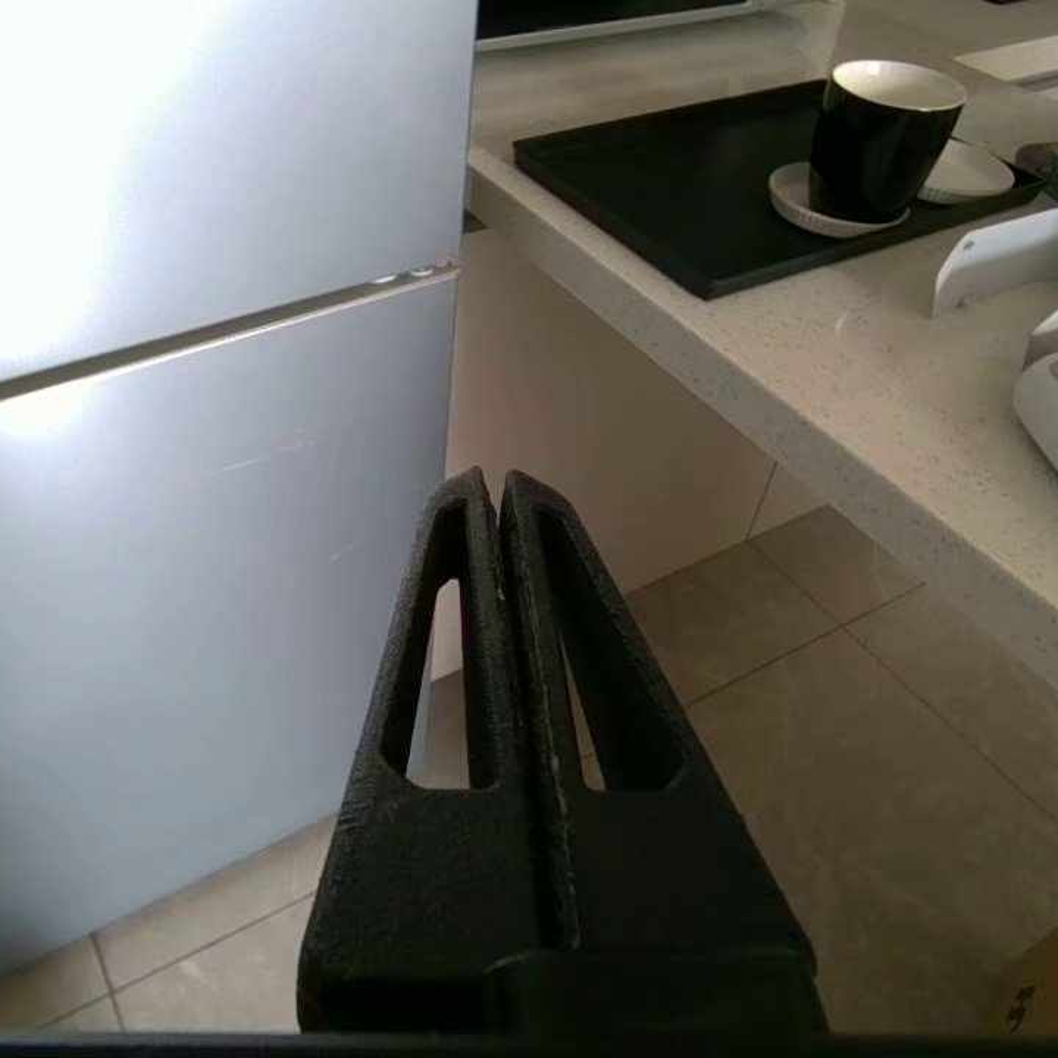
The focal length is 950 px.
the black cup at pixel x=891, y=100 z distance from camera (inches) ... 26.1
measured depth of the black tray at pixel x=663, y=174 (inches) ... 29.7
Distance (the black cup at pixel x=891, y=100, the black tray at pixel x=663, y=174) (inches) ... 6.5
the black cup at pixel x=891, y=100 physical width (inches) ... 3.3
